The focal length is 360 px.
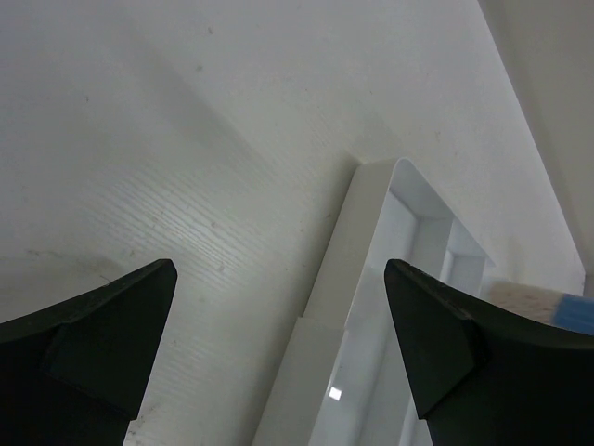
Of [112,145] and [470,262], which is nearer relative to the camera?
[112,145]

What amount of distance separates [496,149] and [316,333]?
38.8 centimetres

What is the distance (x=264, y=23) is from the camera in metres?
0.226

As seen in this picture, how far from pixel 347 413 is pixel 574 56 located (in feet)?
1.725

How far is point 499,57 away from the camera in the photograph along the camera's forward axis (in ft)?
1.563

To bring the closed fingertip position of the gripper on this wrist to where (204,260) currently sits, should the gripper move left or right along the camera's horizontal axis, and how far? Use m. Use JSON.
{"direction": "left", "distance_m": 0.042}

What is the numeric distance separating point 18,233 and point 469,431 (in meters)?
0.169

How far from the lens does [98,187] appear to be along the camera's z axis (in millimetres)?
164

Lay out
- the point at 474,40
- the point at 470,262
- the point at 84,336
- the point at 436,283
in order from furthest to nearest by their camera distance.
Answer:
the point at 474,40
the point at 470,262
the point at 436,283
the point at 84,336

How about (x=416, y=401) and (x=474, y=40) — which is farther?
(x=474, y=40)

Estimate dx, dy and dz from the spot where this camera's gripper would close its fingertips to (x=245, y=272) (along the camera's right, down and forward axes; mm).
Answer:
(-22, 10, 66)

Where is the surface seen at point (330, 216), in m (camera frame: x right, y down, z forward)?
(0.030, -0.009, 0.264)

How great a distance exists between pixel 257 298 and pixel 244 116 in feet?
0.361

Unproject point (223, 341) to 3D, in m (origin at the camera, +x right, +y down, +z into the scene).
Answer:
(-0.038, 0.064, 0.205)

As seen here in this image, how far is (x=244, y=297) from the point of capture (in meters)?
0.215

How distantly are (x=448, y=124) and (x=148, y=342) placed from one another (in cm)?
36.8

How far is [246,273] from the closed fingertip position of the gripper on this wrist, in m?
0.071

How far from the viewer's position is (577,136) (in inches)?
21.94

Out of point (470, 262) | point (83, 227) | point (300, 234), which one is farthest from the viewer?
point (470, 262)

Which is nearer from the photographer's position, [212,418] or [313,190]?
[212,418]

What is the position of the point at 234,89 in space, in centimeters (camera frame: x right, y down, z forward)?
(-3.3, -8.1, 21.2)

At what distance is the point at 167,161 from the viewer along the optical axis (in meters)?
0.185

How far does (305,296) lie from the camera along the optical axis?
9.73 inches

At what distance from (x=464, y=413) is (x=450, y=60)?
15.77 inches

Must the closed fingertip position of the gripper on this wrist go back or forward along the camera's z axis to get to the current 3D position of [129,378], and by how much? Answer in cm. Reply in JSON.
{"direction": "back", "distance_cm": 3.7}

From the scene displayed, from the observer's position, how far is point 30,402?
2.85 inches

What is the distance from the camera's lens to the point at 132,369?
114 mm
